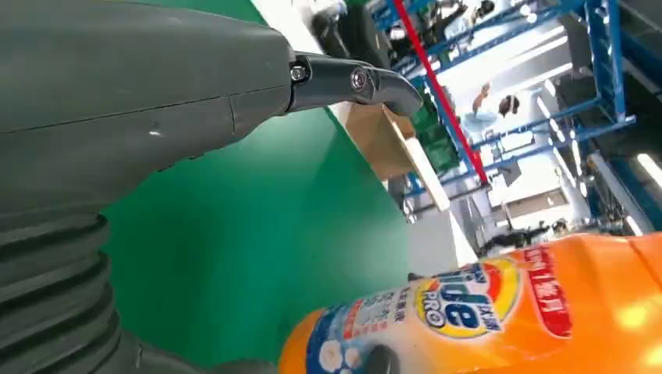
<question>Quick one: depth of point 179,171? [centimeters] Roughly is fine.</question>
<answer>About 41 cm</answer>
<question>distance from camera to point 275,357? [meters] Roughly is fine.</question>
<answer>About 0.45 m</answer>
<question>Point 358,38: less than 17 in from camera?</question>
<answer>No</answer>
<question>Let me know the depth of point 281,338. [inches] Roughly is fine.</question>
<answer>About 18 in</answer>
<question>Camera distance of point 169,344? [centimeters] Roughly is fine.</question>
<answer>About 34 cm</answer>
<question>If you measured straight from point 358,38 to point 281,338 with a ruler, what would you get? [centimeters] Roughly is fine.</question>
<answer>About 94 cm</answer>
